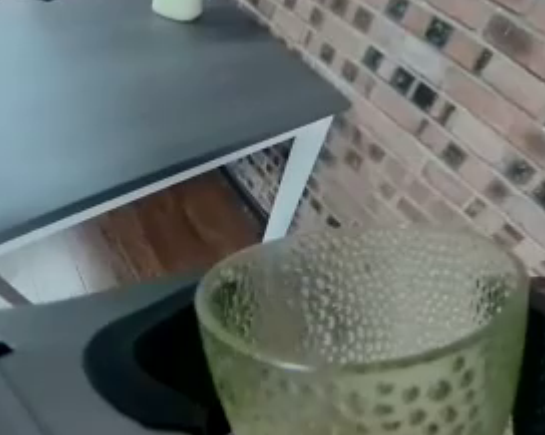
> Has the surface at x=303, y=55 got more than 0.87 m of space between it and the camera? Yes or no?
No.
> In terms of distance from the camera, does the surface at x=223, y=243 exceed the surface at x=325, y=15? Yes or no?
Yes.
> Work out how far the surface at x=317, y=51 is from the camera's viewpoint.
0.627 m.
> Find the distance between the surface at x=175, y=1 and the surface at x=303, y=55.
0.350 m.
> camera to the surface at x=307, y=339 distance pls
0.124 m.
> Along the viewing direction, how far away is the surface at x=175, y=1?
0.627 m.
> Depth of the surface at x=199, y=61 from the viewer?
0.592 m.
